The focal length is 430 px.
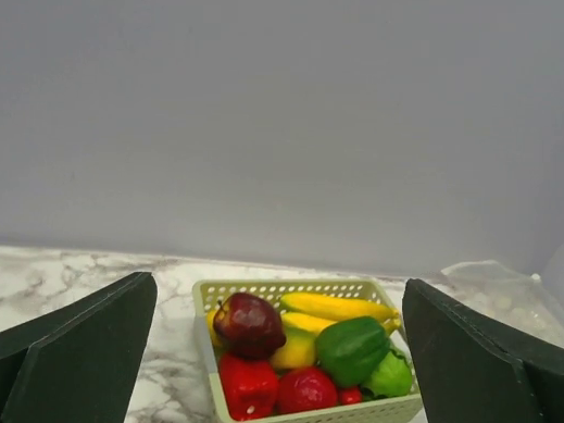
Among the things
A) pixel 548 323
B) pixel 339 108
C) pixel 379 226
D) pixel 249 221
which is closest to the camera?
pixel 339 108

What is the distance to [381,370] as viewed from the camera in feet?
1.72

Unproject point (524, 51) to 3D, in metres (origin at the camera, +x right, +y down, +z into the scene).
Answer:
(0.361, -0.238, 0.633)

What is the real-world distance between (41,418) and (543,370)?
95 millimetres

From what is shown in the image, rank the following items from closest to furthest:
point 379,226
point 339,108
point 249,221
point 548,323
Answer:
1. point 339,108
2. point 249,221
3. point 379,226
4. point 548,323

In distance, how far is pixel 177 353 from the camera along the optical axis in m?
0.55

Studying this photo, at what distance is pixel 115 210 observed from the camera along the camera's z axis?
25.47 inches

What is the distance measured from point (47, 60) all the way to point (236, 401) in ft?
1.48

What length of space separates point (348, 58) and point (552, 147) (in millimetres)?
441

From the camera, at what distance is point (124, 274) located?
25.49 inches

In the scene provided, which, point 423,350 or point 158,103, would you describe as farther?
point 158,103

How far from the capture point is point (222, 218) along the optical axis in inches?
27.40

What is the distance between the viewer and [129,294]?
12.8 centimetres

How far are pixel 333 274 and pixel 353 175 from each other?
20.5cm

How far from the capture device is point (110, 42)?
517 mm

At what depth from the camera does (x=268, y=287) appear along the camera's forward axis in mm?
603

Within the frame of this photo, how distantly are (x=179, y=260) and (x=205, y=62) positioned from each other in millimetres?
321

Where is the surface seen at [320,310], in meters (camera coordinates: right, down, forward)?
(0.054, 0.141, 0.601)

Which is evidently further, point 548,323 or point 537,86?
point 548,323

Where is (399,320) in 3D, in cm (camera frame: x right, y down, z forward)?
(15.4, 14.2, 54.6)

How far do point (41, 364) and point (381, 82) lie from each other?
605 mm

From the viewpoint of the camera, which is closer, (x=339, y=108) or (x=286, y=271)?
(x=339, y=108)

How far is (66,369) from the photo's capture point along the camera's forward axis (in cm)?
9.2
